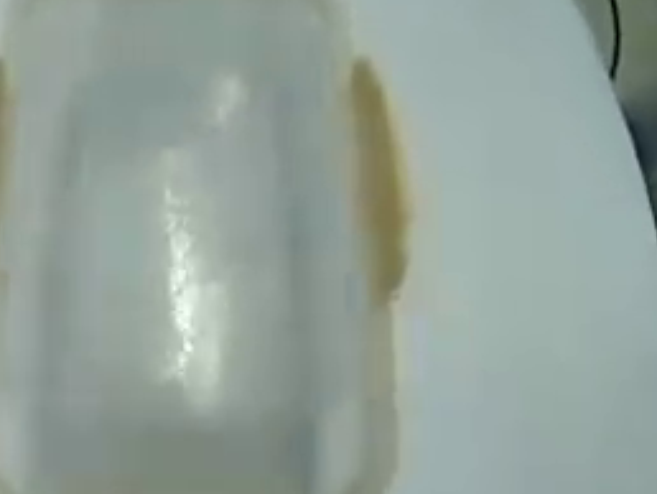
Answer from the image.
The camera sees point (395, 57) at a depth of 0.284 meters.
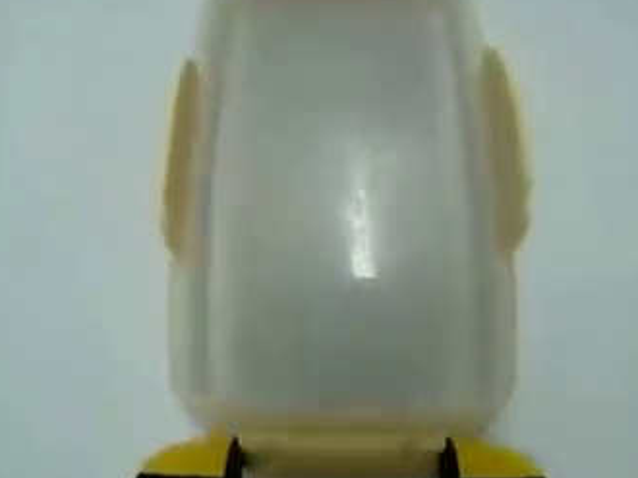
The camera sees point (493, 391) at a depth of 0.116 meters.
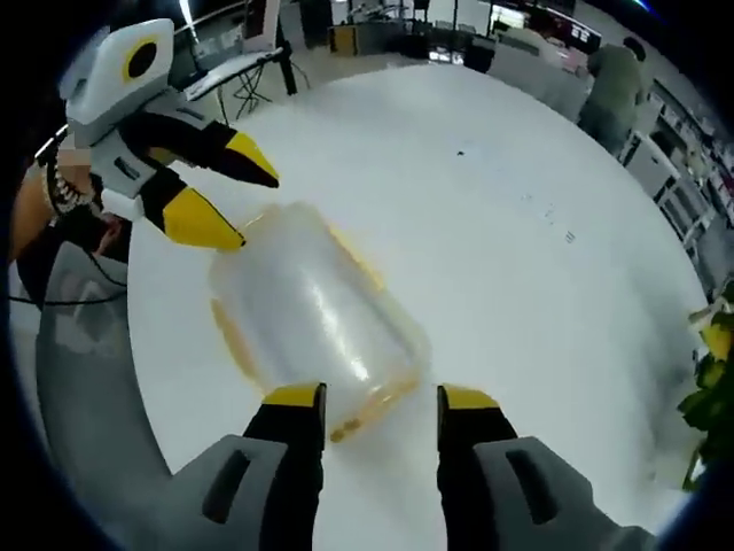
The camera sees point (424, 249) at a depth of 0.253 meters.
